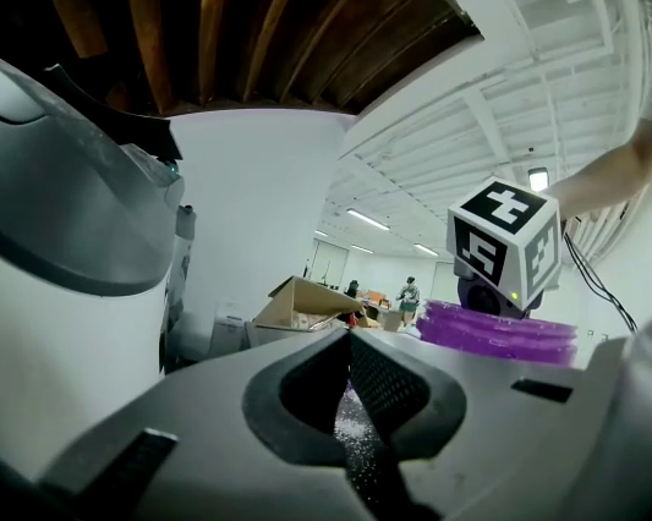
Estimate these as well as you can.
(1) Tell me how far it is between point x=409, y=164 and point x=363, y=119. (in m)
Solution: ~1.1 m
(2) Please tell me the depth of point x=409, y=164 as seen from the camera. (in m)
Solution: ~2.1 m
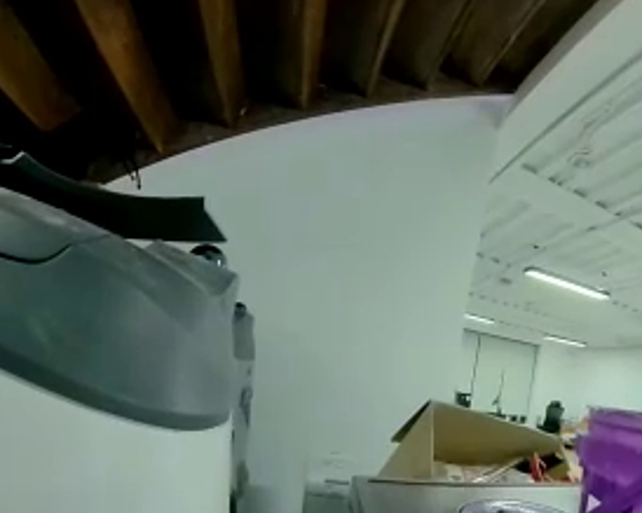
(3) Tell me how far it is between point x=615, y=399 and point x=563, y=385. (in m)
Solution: ~0.9 m
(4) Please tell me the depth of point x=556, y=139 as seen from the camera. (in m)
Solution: ~1.9 m
